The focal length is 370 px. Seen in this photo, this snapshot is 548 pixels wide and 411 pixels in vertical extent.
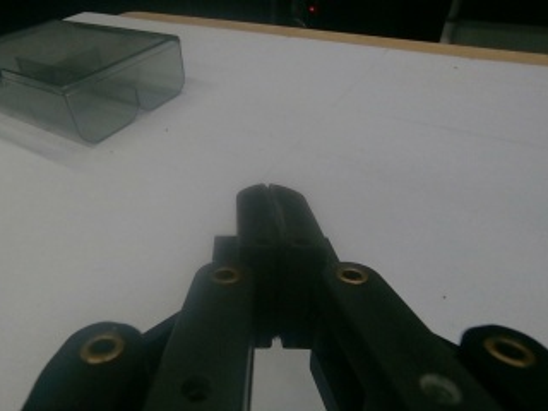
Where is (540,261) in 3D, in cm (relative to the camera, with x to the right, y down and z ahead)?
(12.6, 2.7, 19.0)

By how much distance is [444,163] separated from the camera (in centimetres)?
25.1

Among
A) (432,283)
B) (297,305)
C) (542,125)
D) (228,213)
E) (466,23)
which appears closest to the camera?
(297,305)

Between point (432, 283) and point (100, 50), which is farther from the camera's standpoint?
point (100, 50)

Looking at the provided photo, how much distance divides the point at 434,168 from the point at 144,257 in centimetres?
18.5

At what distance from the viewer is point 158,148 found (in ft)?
0.87

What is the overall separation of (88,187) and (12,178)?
60 mm

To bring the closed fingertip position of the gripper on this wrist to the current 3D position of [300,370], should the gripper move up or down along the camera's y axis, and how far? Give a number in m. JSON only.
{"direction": "down", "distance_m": 0.057}

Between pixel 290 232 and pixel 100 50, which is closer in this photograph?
pixel 290 232

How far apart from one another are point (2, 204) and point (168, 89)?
0.17 m

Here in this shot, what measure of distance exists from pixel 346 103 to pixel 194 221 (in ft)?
0.59

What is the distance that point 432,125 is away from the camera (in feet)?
0.95

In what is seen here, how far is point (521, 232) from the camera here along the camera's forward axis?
205 mm

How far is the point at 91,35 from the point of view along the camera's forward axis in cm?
32.9

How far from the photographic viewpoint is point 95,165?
25.0 cm

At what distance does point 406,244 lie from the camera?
0.645 ft

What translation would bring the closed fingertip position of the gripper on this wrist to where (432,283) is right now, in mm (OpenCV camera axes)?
(74, 29, 65)

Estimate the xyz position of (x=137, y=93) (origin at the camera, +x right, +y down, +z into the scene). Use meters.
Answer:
(-0.111, -0.091, 0.291)

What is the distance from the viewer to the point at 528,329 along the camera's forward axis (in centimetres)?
16.1

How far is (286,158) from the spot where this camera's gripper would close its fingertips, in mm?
148

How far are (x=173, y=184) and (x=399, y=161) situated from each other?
0.485ft

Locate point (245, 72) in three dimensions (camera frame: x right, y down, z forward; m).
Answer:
(-0.029, -0.134, 0.374)

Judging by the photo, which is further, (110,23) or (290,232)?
(110,23)

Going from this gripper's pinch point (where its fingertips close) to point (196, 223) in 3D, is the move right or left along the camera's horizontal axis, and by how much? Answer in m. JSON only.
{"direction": "left", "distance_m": 0.041}

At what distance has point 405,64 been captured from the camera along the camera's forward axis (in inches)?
15.00

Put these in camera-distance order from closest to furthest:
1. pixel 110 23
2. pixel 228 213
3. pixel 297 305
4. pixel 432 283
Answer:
pixel 297 305 < pixel 432 283 < pixel 228 213 < pixel 110 23

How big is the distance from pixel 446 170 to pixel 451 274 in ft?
0.28
